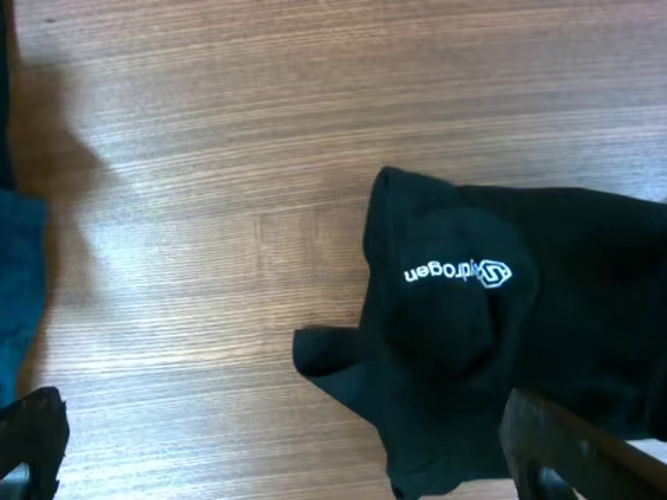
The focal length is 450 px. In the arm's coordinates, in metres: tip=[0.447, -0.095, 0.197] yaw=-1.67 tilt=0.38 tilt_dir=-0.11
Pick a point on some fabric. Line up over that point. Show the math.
Fabric: at (552, 290)
Going straight down, the gripper lands at: (285, 278)
Gap right in the picture ≈ 0.168 m
Gap up in the picture ≈ -0.003 m
Picture right, in the arm's axes = (cos(yaw), sin(yaw)) = (cos(-1.67), sin(-1.67)) = (-0.099, -0.995)
Picture up, in the arm's axes = (-sin(yaw), cos(yaw)) = (0.995, -0.099)
Move = gap right × picture right + gap up × picture up = 0.168 × (-0.099, -0.995) + (-0.003) × (0.995, -0.099) = (-0.020, -0.167) m
Target = tip + move = (0.447, -0.095) + (-0.020, -0.167) = (0.427, -0.262) m
Distance to move = √((-0.020)² + (-0.167)²) = 0.168 m
Lined up already (within 0.02 m)? 0.168 ≥ 0.02, so no
